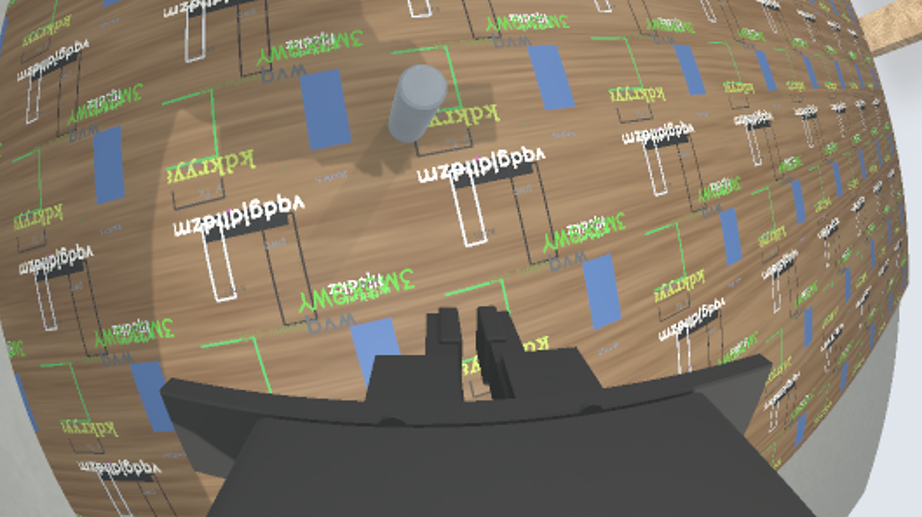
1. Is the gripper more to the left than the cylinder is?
nope
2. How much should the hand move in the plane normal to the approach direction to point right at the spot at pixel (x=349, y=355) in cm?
You point straight at the spot at pixel (x=349, y=355) after moving 6.2 centimetres to the left and 7.6 centimetres down.
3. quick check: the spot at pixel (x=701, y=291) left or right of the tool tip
Relative to my fingers, the spot at pixel (x=701, y=291) is on my right.
